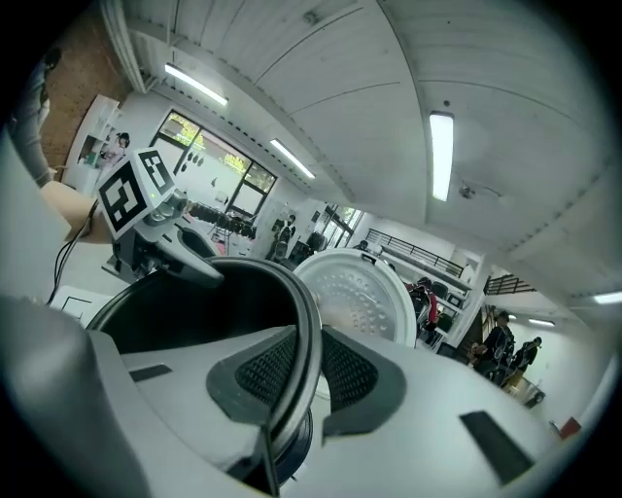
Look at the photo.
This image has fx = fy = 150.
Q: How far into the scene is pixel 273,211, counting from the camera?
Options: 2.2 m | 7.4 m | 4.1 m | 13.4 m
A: 4.1 m
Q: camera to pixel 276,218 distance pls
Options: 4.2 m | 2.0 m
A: 4.2 m
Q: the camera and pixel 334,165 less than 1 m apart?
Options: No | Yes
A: No
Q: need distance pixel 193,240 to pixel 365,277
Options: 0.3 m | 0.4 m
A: 0.3 m
